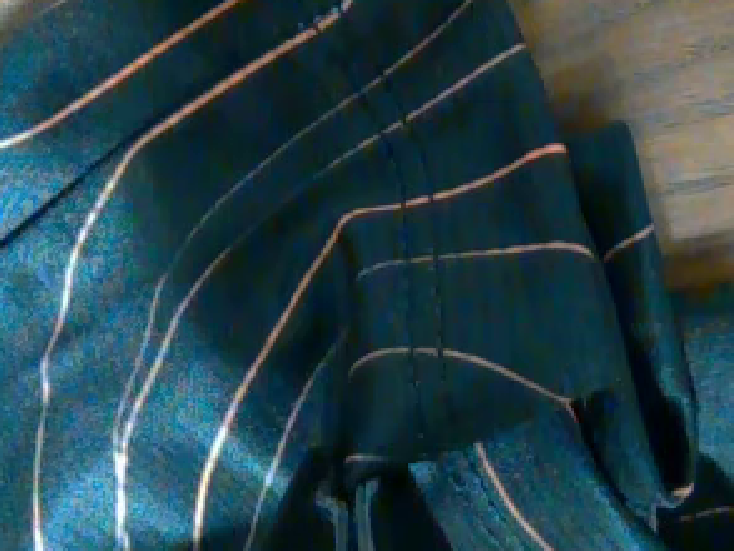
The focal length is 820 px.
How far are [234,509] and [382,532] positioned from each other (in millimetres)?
45

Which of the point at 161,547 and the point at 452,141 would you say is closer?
the point at 452,141

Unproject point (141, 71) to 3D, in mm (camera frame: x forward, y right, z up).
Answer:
(98, -28, 25)

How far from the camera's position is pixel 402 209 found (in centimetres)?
10.1

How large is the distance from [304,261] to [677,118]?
5.0cm

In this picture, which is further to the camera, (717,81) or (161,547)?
(161,547)

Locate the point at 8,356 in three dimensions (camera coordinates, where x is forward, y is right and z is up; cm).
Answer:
(11.3, -5.0, -1.1)

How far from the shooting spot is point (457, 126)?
0.097 m

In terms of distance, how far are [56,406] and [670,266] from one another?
0.086 metres

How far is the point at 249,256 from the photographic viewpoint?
0.104 meters

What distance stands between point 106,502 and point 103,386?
0.017m

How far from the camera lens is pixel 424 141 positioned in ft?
0.322

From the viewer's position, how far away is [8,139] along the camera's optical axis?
0.101m

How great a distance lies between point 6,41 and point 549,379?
3.15 inches

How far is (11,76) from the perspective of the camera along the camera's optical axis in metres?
0.099

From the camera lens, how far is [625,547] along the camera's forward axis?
109mm

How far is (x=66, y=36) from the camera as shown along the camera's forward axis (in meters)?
0.097

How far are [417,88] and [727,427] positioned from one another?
0.061m

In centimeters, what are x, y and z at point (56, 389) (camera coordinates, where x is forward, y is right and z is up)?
(11.3, -4.3, -1.6)

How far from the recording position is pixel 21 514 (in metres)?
0.119
